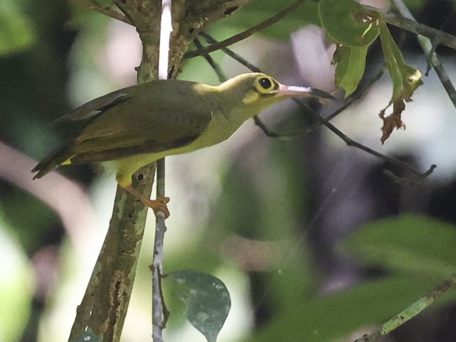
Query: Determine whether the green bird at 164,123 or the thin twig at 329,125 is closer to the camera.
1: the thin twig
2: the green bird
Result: 2: the green bird
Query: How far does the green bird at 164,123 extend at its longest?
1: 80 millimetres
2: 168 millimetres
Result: 2: 168 millimetres
